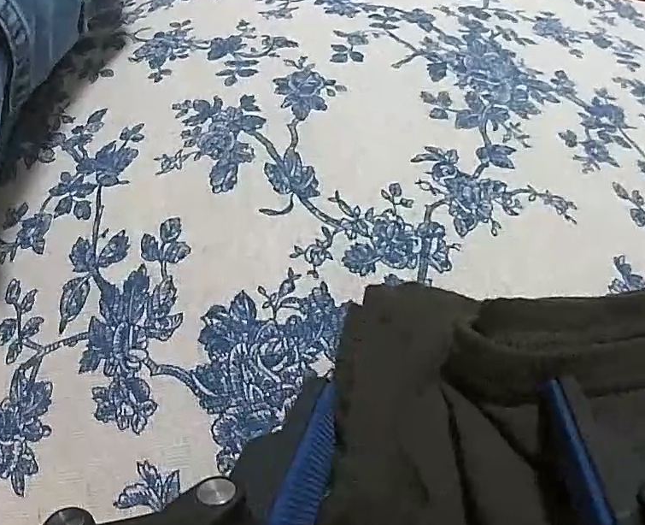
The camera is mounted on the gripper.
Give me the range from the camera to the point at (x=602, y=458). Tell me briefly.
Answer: 7.4 centimeters.
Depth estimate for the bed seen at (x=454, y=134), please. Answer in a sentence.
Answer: The camera is 20.0 centimeters from the bed seen at (x=454, y=134).
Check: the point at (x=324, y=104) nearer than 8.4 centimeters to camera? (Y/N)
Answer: N
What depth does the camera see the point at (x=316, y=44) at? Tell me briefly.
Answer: Roughly 24.0 centimeters.
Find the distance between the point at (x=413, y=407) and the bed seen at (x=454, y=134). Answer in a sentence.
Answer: It's about 12.1 centimeters.
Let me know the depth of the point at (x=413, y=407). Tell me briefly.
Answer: 11.9 centimeters, roughly.
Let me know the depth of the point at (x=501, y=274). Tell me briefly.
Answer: Somewhere near 15.7 centimeters.
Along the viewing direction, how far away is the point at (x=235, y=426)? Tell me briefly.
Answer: 12.7 centimeters.
